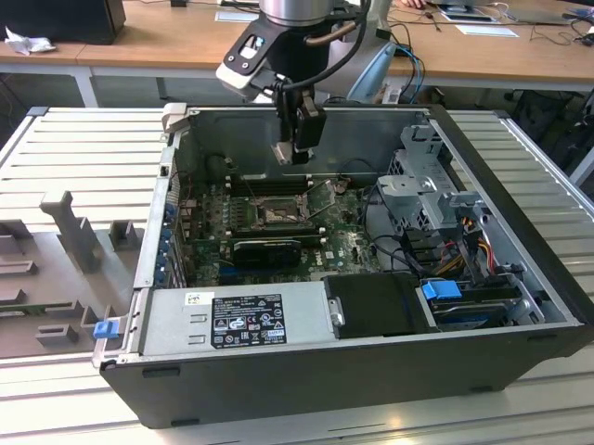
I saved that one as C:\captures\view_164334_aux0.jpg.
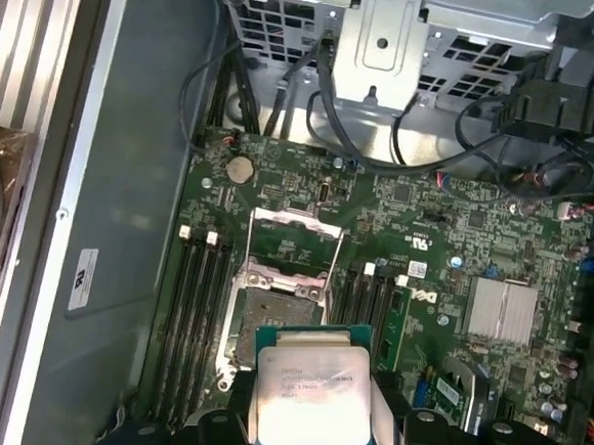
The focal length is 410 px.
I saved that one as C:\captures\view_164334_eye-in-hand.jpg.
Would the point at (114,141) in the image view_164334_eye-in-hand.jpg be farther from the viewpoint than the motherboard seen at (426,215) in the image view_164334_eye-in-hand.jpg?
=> No
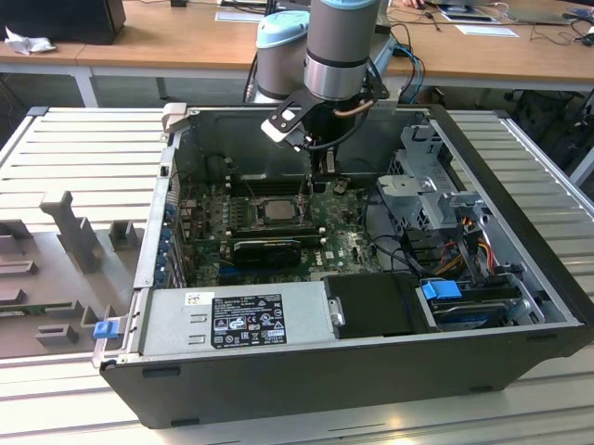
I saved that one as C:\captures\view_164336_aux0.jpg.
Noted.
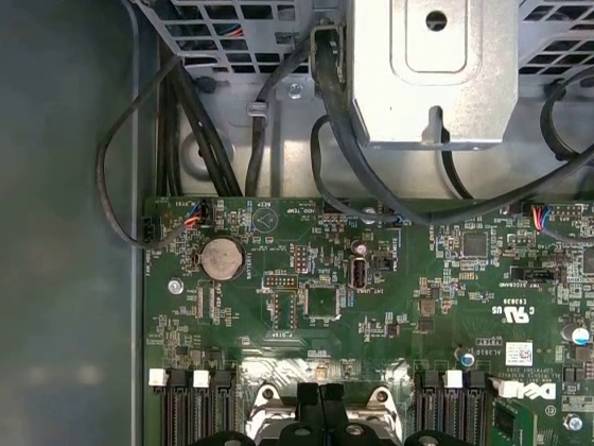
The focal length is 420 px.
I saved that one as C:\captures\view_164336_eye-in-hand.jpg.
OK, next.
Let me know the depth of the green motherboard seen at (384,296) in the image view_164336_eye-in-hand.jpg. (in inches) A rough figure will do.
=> Roughly 8 inches
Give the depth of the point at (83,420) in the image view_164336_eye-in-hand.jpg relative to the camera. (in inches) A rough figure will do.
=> Roughly 6 inches
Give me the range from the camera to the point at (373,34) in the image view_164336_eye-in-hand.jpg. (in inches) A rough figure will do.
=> Roughly 5 inches
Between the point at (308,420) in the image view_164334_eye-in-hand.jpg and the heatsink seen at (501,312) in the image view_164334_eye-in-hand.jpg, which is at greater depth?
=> The heatsink seen at (501,312) in the image view_164334_eye-in-hand.jpg
